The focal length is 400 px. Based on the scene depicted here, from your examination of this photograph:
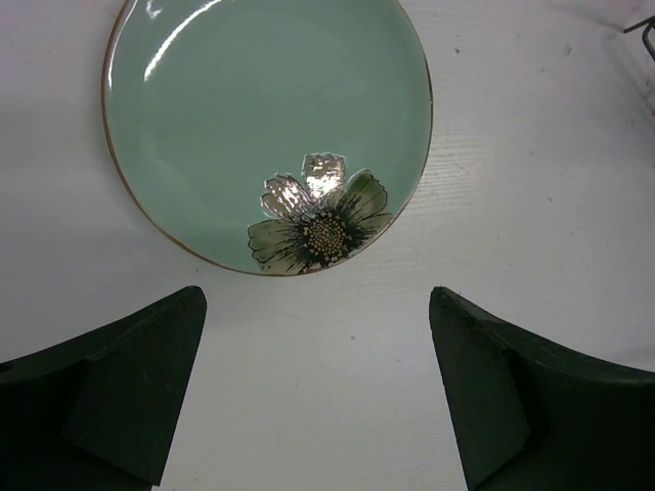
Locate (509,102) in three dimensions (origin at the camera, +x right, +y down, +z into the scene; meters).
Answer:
(0.132, -0.110, 0.293)

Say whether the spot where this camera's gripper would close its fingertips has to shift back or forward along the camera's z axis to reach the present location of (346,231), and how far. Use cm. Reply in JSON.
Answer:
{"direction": "forward", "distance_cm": 11.8}

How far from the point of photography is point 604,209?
1.105 feet

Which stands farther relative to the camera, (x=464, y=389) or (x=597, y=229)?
(x=597, y=229)

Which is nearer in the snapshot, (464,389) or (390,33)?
(464,389)

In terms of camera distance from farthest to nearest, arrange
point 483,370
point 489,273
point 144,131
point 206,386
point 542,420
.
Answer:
1. point 489,273
2. point 206,386
3. point 144,131
4. point 483,370
5. point 542,420

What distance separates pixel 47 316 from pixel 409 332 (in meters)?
0.24

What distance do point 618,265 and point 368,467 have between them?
0.923 ft

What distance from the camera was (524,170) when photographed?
308mm

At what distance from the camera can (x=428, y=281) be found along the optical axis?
0.30m

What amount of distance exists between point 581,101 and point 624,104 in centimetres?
4.4

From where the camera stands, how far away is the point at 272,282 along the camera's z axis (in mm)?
271

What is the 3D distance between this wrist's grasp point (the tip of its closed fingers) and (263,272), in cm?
10.7

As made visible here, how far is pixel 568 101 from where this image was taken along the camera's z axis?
307mm

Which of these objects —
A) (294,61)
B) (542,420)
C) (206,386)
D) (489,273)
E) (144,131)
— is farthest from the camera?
(489,273)

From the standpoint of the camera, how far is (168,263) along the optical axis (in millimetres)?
251

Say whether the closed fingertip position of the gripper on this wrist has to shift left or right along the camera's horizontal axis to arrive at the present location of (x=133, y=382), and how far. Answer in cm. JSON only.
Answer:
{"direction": "left", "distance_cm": 4.2}

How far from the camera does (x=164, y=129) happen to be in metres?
0.23

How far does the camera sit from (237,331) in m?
0.27

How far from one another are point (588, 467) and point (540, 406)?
0.01 m

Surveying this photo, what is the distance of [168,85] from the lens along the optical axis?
8.86 inches

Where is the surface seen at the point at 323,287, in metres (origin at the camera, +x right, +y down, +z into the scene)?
(-0.004, 0.026, 0.282)

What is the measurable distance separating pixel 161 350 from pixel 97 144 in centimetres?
17.0

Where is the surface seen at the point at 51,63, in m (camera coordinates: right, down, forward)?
(-0.151, -0.101, 0.214)

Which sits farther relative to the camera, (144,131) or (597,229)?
(597,229)

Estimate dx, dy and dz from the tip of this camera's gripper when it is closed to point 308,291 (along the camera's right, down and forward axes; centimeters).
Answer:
(-0.9, 1.1, 13.0)

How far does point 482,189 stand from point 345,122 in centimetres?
12.0
